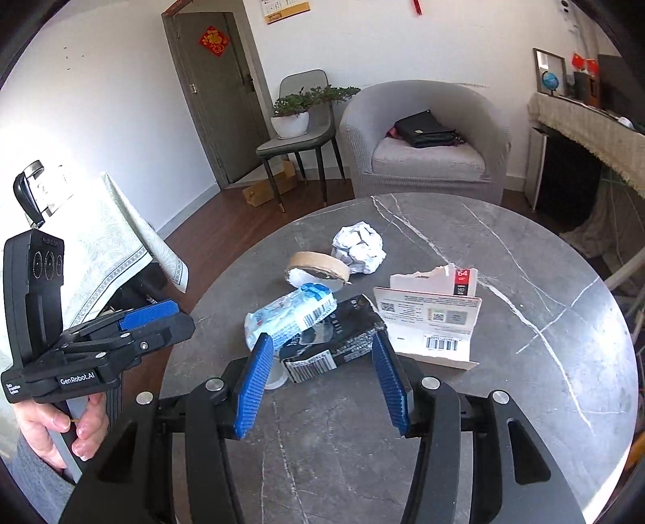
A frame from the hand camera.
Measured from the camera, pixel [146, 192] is 1534 mm away.
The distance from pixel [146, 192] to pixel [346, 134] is 1649 mm.
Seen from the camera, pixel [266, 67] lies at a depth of 1244 mm.
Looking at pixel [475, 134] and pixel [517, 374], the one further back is pixel [475, 134].
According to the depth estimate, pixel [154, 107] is 1337 mm from the camera.
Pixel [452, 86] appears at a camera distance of 892 mm.
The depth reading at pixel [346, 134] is 854 mm.
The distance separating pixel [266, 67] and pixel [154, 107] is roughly 1001 mm.
